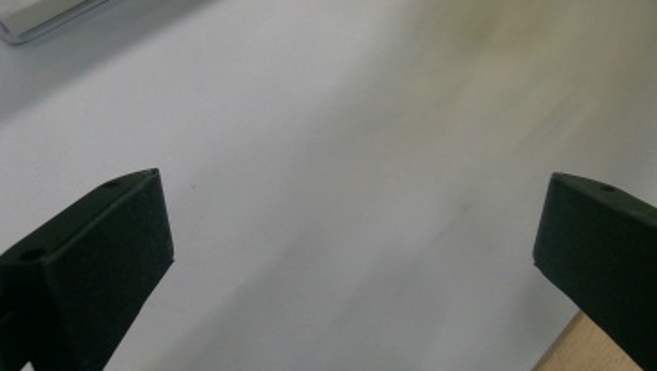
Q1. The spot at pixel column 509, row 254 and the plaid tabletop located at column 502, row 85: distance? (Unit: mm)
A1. Not visible

